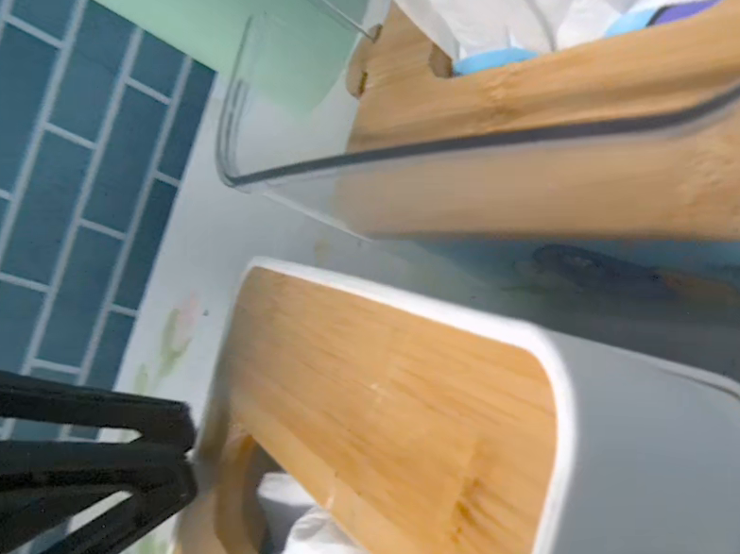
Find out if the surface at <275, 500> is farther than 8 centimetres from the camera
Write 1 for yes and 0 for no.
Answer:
1
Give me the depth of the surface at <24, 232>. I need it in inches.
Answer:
26.8 inches
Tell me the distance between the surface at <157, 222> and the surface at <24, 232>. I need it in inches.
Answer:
3.9 inches
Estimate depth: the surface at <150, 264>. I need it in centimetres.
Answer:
72.4 centimetres
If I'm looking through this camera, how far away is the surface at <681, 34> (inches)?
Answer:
4.8 inches
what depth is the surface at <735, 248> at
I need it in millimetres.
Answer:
110 millimetres
